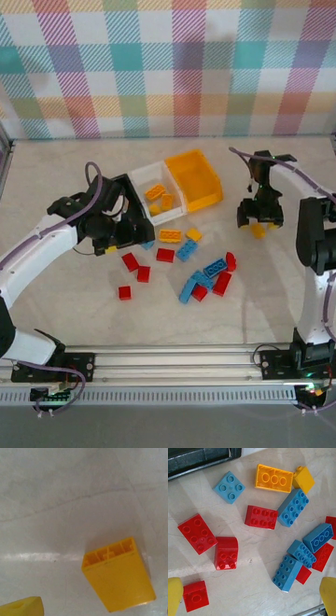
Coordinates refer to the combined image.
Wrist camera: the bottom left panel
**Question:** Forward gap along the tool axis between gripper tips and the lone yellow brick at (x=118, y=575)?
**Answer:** 10 millimeters

